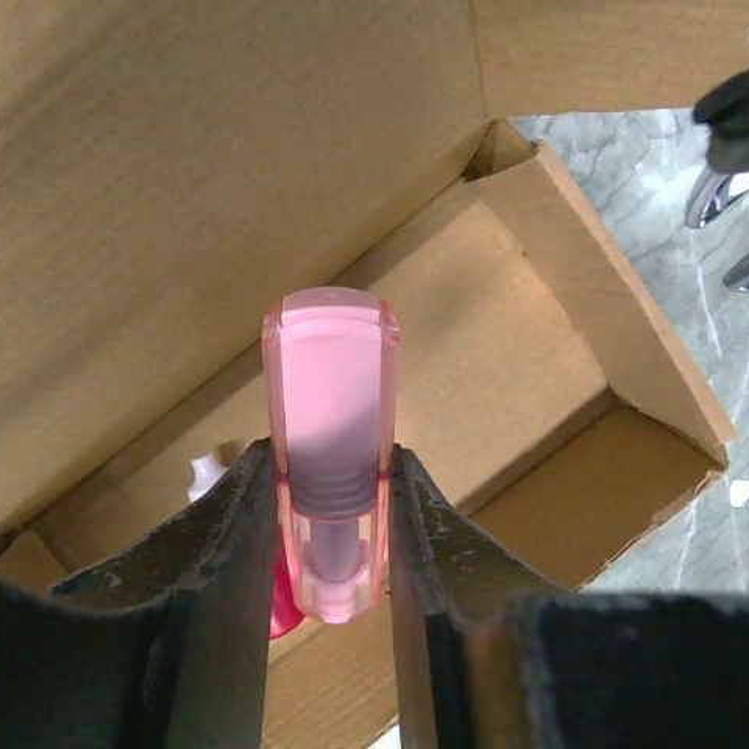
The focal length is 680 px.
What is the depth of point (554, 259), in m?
0.18
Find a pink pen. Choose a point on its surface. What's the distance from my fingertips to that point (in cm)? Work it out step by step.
Where the fingertips would meet: at (338, 458), depth ≈ 14.9 cm
Pink pen: at (328, 326), depth ≈ 12.1 cm
Forward = object depth − fingertip depth = 12.1 − 14.9 = -2.8 cm
Right of the fingertips ≈ -0.1 cm
Down from the fingertips ≈ -2.7 cm
Straight-line distance = √(forward² + right² + down²) = √((-2.8)² + (-0.1)² + (-2.7)²) = 3.9 cm
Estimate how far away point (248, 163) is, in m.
0.11
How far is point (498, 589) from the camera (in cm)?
7.3
